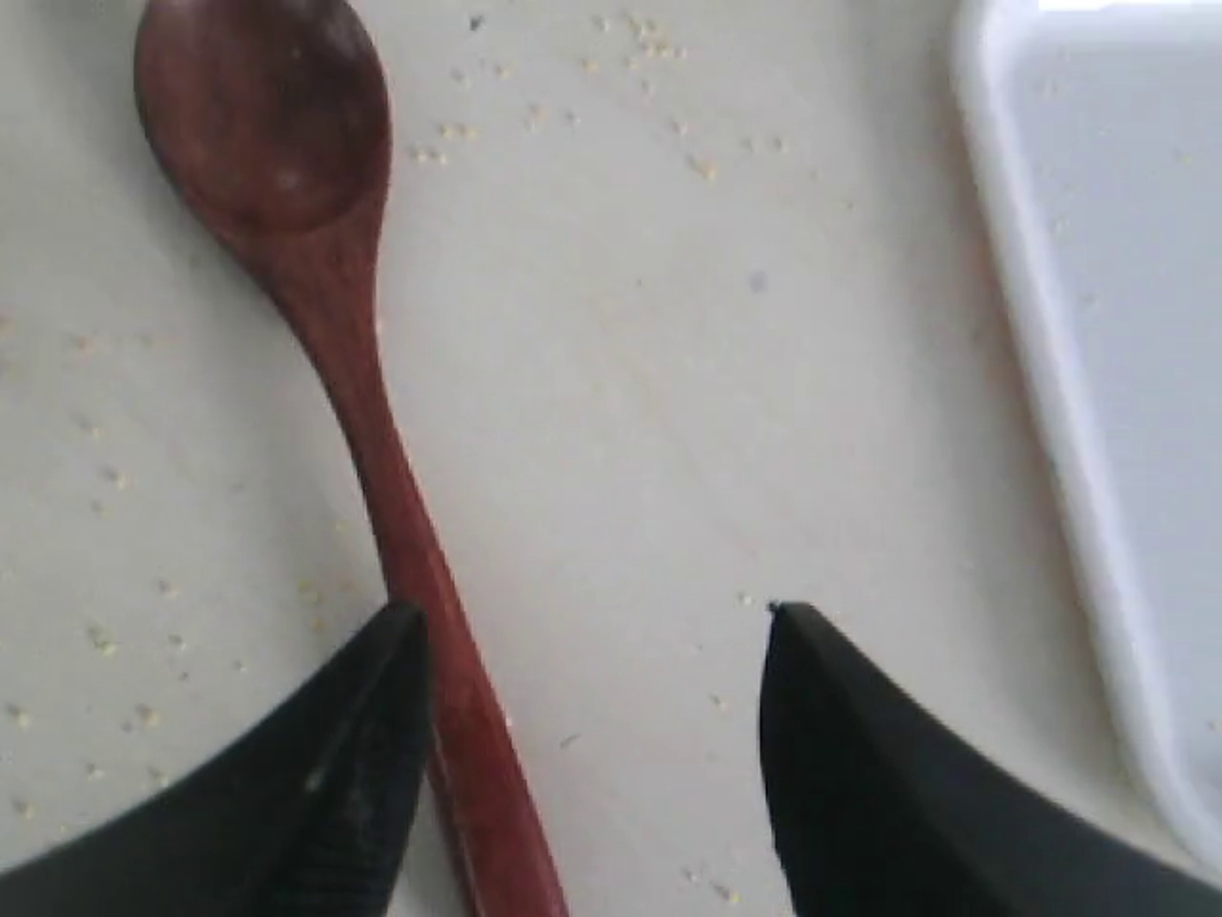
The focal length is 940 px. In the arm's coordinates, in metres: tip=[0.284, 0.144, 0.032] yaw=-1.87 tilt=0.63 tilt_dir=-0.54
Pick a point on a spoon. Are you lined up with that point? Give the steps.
Spoon: pixel (260, 96)
Where the gripper would land if lowered straight down: (551, 664)
Gap right in the picture ≈ -0.055 m
Gap up in the picture ≈ 0.093 m
Picture right, in the arm's axes = (cos(yaw), sin(yaw)) = (cos(-1.87), sin(-1.87)) = (-0.295, -0.956)
Picture up, in the arm's axes = (-sin(yaw), cos(yaw)) = (0.956, -0.295)
Move = gap right × picture right + gap up × picture up = -0.055 × (-0.295, -0.956) + 0.093 × (0.956, -0.295) = (0.105, 0.025) m
Target = tip + move = (0.284, 0.144) + (0.105, 0.025) = (0.389, 0.169) m
Length of the move = √(0.105² + 0.025²) = 0.108 m
Lined up (within 0.02 m)? 0.108 ≥ 0.02, so no
